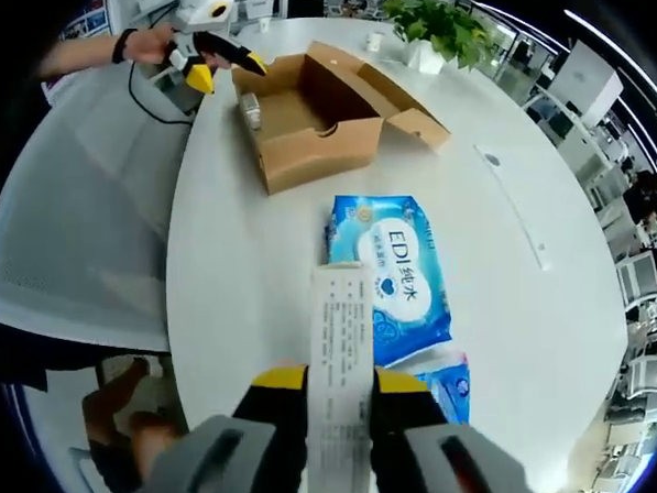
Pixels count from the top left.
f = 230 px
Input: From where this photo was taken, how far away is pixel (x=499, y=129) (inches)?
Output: 18.2 in
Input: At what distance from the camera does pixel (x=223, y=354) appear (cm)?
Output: 20.9 cm
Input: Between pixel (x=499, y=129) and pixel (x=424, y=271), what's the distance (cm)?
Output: 57.5 cm
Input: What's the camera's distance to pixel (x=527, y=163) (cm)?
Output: 41.2 cm
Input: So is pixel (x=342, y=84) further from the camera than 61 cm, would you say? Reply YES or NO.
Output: NO
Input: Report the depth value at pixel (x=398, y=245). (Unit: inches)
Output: 9.1 in
